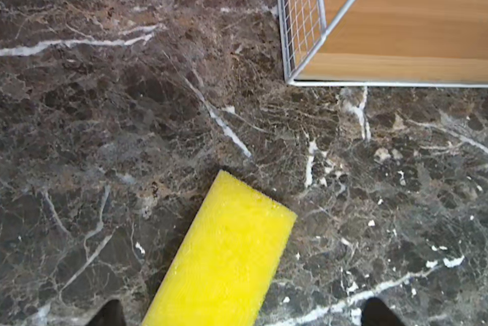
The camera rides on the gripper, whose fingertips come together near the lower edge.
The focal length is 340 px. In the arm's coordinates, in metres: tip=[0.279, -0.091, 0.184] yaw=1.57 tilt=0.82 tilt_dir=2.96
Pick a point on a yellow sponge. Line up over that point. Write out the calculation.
Yellow sponge: at (204, 308)
Where the gripper would land: (194, 278)
Error right in the image ≈ 0.008 m
Error up in the image ≈ -0.018 m
Image right, in the arm's axes = (cos(yaw), sin(yaw)) = (cos(1.57), sin(1.57)) = (0.001, 1.000)
Image up, in the arm's axes = (-sin(yaw), cos(yaw)) = (-1.000, 0.001)
Move = error right · image right + error up · image up = 0.008 · (0.001, 1.000) + (-0.018) · (-1.000, 0.001) = (0.018, 0.008) m
Goal = tip + move = (0.279, -0.091) + (0.018, 0.008) = (0.297, -0.083) m
Length of the move = √(0.018² + 0.008²) = 0.01970 m
Lined up to begin with (within 0.02 m)? 0.01970 < 0.02, so yes
